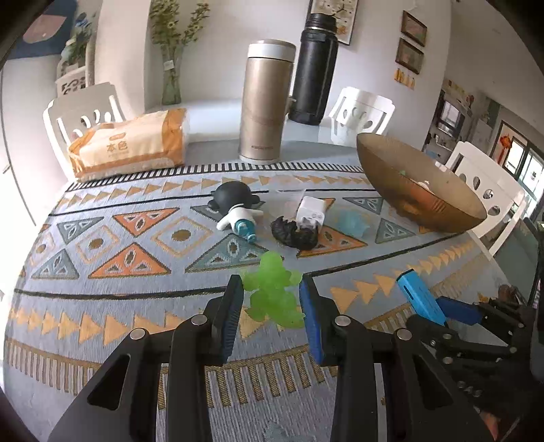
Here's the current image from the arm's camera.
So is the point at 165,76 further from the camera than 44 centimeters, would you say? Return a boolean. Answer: true
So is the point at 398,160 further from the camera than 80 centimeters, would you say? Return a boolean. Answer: false
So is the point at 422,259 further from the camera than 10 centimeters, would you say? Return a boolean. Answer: true
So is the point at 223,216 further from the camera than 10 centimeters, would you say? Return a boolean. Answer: true
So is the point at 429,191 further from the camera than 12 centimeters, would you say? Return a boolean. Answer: true
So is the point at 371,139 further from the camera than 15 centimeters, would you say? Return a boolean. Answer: true
